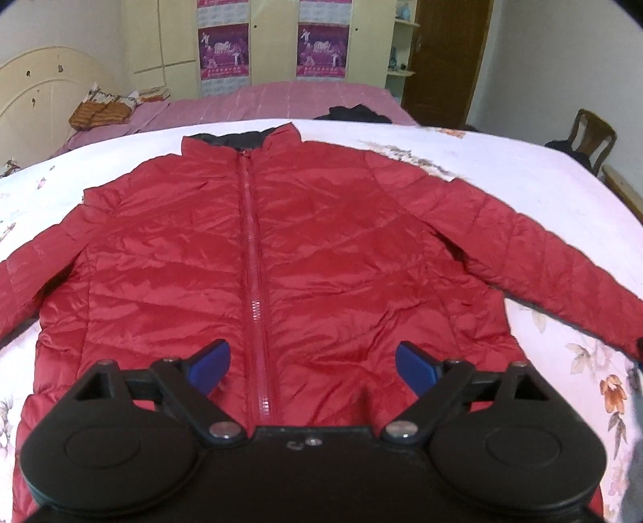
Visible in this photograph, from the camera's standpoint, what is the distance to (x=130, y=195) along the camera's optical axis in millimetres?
322

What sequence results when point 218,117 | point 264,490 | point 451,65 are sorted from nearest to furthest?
point 264,490
point 218,117
point 451,65

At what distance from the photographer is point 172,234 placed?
0.929ft

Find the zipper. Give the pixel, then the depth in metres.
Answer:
(255,282), 0.252 metres

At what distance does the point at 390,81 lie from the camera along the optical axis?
7.878 ft

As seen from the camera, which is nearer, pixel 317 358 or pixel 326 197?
pixel 317 358

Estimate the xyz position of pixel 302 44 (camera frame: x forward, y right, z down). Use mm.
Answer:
(1838, -123, -1740)

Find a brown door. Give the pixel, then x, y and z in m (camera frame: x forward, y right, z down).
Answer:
(446, 56), at (2.245, 1.294, -2.145)

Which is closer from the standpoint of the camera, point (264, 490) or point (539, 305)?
point (264, 490)

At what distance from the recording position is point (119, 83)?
155.6 centimetres

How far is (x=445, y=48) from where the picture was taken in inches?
85.45

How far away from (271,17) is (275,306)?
2398 mm

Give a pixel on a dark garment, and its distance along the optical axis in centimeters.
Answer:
(354, 115), 107.5 centimeters

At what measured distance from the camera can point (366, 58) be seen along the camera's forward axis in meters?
1.954

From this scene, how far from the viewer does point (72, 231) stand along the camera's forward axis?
0.280m

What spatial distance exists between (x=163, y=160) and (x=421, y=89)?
302.5 cm

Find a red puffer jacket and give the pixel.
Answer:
(281,250)

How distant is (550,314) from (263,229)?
0.330 metres

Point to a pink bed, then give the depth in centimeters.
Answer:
[302,101], 143.5 centimeters

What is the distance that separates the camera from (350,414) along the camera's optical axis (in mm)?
183

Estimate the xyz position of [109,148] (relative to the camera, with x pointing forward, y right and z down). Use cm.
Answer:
(45.0, -41.2, -24.0)

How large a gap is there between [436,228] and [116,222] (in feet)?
1.222

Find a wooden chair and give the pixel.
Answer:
(591,137)
